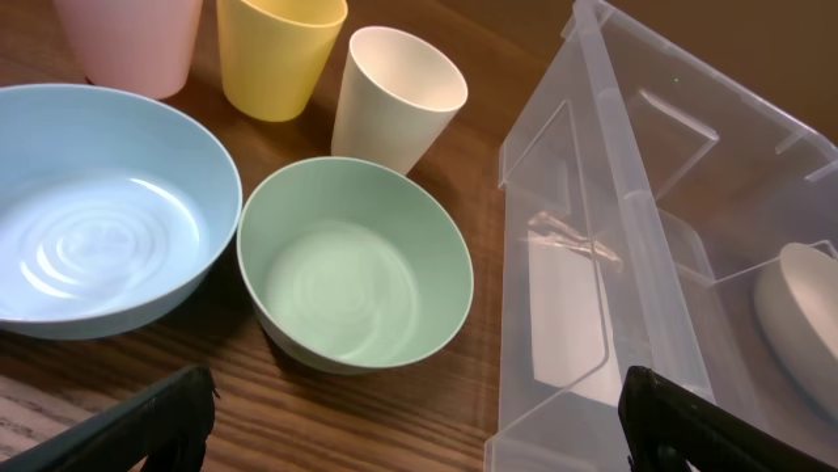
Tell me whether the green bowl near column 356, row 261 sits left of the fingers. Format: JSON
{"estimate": true}

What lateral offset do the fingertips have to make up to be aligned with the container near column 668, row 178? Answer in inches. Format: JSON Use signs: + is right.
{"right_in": 9.5}

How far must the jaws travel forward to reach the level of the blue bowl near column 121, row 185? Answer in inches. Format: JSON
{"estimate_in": 5.4}

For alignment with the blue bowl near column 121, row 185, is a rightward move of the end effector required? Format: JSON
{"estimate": false}

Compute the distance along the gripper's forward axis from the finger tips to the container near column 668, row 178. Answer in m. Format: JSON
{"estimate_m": 0.329}

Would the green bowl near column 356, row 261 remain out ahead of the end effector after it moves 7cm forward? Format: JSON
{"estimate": true}

